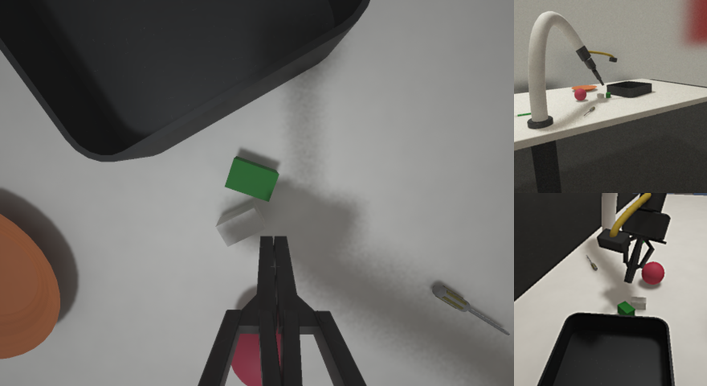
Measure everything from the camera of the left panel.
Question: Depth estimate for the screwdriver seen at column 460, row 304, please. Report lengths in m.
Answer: Its depth is about 0.22 metres.

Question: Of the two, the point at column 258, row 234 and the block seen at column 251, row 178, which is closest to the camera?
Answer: Closer: the block seen at column 251, row 178

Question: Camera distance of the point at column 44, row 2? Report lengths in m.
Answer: I'd say 0.17 metres.

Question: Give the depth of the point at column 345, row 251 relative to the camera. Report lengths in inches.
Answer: It's roughly 9 inches from the lens.

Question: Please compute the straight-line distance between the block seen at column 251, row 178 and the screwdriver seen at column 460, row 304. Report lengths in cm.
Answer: Around 26 centimetres.

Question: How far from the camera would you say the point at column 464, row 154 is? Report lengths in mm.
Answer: Estimated at 201 millimetres.

